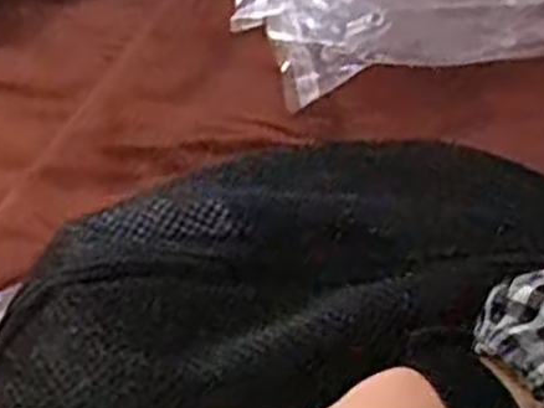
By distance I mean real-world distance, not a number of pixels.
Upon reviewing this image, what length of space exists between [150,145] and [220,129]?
39 millimetres

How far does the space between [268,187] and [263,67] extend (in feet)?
0.533

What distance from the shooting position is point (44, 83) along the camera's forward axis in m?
0.626

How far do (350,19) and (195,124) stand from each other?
10.8cm

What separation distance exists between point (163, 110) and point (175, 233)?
163mm

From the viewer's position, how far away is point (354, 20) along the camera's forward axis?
1.838 ft

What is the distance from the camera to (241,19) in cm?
57.3

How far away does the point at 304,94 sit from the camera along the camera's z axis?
21.84 inches

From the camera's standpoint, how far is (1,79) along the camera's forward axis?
635 millimetres

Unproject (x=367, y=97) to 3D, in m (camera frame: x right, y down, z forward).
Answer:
(0.052, -0.059, 0.545)

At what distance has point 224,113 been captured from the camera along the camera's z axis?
0.565m

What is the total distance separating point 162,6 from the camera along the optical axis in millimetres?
666

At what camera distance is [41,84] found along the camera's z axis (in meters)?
0.625

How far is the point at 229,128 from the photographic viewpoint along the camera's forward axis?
55.9cm

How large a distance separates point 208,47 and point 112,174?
10.6 centimetres

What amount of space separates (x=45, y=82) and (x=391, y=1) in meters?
0.219

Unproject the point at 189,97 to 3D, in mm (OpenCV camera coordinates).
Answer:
(-47, -61, 577)

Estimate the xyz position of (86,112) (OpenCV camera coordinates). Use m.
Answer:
(-0.108, -0.054, 0.594)
